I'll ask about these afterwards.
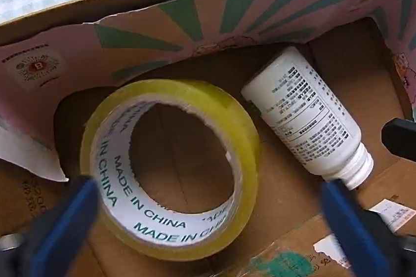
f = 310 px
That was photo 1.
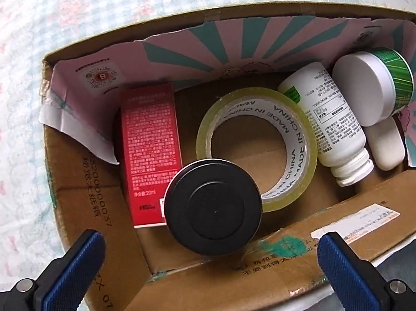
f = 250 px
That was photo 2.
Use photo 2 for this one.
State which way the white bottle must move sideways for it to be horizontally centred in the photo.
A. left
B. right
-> A
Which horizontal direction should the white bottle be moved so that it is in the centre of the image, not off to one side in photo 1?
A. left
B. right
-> A
